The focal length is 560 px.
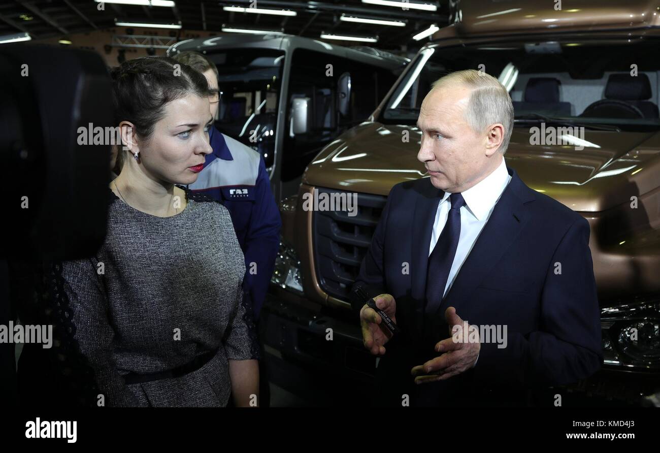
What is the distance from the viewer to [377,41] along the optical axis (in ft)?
73.4

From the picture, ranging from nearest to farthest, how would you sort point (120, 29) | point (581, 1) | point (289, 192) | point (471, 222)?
point (471, 222) → point (581, 1) → point (289, 192) → point (120, 29)

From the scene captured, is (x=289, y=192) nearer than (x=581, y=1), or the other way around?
(x=581, y=1)

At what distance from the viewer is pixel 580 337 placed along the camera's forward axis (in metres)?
1.69

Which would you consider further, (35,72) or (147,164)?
(147,164)

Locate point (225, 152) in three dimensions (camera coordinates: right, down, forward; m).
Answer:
(-0.50, -0.35, 2.67)

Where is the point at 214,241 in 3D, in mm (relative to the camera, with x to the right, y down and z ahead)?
(-367, 48, 1789)

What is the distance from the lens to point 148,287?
158cm

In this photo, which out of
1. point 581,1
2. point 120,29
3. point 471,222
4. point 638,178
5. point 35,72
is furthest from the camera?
point 120,29

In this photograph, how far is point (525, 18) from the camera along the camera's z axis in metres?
3.26

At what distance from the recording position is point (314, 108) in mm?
7820

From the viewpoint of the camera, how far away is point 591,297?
1.71 m

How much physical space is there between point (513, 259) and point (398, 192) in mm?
562

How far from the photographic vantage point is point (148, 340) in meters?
1.59

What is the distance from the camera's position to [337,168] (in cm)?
300

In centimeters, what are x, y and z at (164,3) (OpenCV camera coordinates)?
(-433, -584, 1473)

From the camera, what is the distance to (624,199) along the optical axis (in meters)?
2.29

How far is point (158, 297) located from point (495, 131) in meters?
1.17

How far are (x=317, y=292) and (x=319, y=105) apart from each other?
527 cm

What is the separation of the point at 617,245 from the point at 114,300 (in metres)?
1.85

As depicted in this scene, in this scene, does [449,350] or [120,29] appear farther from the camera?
[120,29]

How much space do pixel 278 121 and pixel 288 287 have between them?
4.29m
